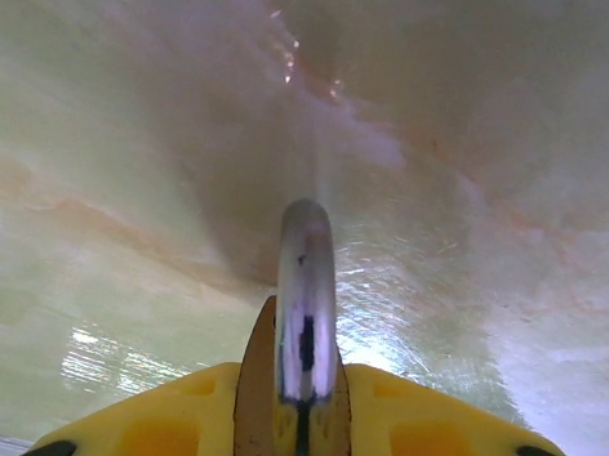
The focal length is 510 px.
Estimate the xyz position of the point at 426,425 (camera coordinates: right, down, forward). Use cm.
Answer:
(1.7, 2.7, 7.2)

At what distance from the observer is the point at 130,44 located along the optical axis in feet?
0.181

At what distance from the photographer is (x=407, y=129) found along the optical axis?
0.064m

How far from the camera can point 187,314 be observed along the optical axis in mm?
106

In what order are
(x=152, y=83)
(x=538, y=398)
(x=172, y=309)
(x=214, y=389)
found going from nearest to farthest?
(x=152, y=83)
(x=214, y=389)
(x=172, y=309)
(x=538, y=398)

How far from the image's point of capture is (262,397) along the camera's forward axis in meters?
0.076

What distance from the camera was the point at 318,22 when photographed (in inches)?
2.07

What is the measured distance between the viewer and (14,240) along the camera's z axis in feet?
0.284

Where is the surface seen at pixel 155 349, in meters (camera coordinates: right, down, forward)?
(-0.035, 0.029, 0.120)

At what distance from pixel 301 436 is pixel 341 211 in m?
0.032

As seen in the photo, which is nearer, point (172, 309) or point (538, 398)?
point (172, 309)

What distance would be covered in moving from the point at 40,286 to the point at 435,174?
78mm

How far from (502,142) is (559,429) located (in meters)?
0.124

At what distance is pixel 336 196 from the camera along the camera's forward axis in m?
0.075

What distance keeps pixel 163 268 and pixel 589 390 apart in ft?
0.358

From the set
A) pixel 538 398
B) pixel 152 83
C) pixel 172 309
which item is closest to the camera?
pixel 152 83

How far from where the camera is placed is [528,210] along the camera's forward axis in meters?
0.076

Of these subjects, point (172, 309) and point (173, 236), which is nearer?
point (173, 236)

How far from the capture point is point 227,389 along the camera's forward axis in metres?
0.080

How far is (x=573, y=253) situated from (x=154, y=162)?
0.068 m

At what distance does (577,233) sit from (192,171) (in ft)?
0.195

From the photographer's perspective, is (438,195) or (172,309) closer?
(438,195)

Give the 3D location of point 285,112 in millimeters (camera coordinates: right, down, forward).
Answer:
(-2, -14, 62)
